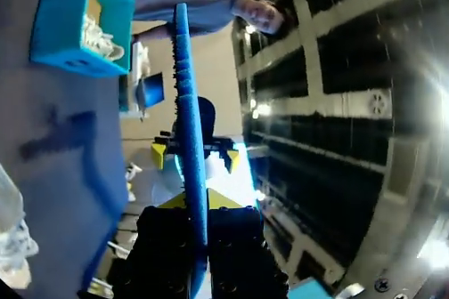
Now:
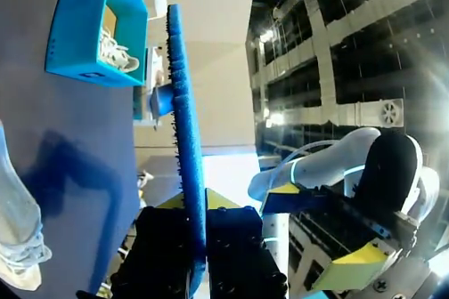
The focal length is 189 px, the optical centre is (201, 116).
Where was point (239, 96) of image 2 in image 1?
[225, 86]
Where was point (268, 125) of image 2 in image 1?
[255, 116]
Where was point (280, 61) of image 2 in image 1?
[266, 52]
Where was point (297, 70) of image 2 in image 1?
[283, 61]
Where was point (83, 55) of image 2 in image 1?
[67, 41]
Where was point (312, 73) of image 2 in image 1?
[298, 63]
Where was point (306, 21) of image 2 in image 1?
[292, 12]
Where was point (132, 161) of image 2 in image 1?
[119, 153]
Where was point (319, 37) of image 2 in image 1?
[305, 28]
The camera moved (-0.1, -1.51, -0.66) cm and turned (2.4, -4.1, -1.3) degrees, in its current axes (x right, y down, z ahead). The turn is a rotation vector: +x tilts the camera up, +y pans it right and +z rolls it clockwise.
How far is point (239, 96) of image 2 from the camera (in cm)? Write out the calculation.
In image 1: (225, 86)
Lens distortion: small
With the camera's turn undone = (225, 86) rotated by (-2.4, 4.1, 1.3) degrees = (239, 94)
Shift in y = 94 - 96 = -2 px, too small to triangulate
Estimated depth: about 252.8 cm
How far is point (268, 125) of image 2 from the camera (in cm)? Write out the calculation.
In image 1: (255, 116)
Lens distortion: small
With the camera's turn undone = (255, 116) rotated by (-2.4, 4.1, 1.3) degrees = (270, 125)
Shift in x = 270 - 268 = 2 px, too small to triangulate
Estimated depth: about 587.0 cm
